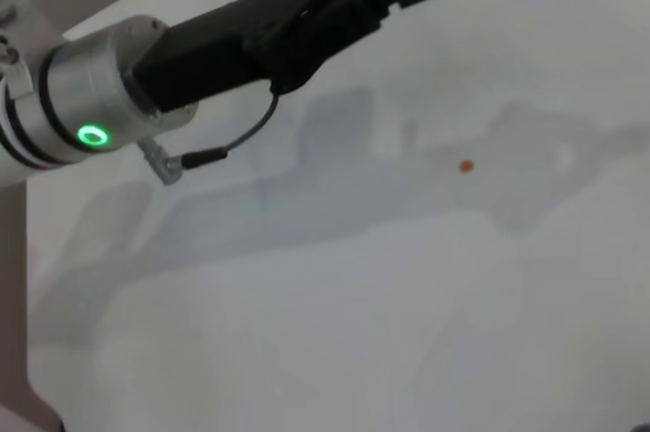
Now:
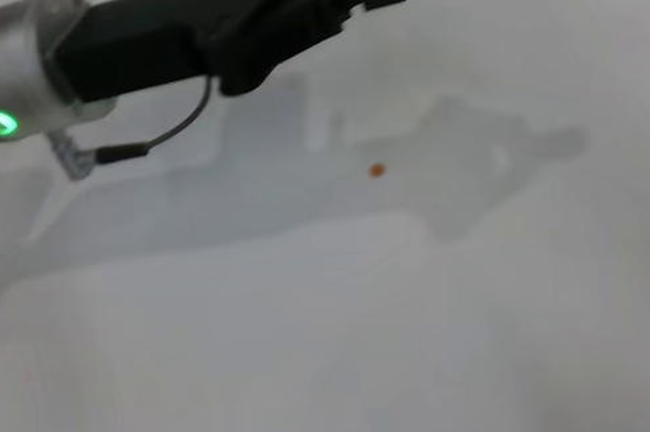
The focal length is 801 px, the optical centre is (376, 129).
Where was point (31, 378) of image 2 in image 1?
[135, 372]
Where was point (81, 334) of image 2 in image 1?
[179, 332]
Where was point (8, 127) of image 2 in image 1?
[102, 138]
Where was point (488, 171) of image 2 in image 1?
[555, 168]
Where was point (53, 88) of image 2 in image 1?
[134, 100]
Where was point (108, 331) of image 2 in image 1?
[202, 329]
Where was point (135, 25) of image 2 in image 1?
[201, 41]
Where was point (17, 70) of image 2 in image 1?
[105, 88]
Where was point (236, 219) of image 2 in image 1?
[316, 222]
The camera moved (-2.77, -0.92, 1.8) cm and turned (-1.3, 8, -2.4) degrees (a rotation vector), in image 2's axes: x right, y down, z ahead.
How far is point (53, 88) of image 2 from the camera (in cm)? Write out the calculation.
Same point in image 1: (134, 100)
Lens distortion: small
With the camera's turn undone = (134, 100) rotated by (1.3, -8, 2.4) degrees = (7, 67)
Disparity in x = 7 - 53 = -46 px
Pixels from centre = 7 - 376 = -369 px
Depth = (focal length · move right - pixels from centre · move ahead) / disparity = (801 · (-2.77) - (-369) · 1.8) / (-46) = (-2218.77 - (-664.2)) / (-46) = -1554.57 / (-46) = 33.8 cm
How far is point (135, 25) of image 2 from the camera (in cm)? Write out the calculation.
Same point in image 1: (201, 41)
Lens distortion: small
With the camera's turn undone = (201, 41) rotated by (1.3, -8, 2.4) degrees = (83, 8)
Disparity in x = 83 - 135 = -52 px
Pixels from centre = 83 - 376 = -293 px
Depth = (focal length · move right - pixels from centre · move ahead) / disparity = (801 · (-2.77) - (-293) · 1.8) / (-52) = (-2218.77 - (-527.4)) / (-52) = -1691.37 / (-52) = 32.5 cm
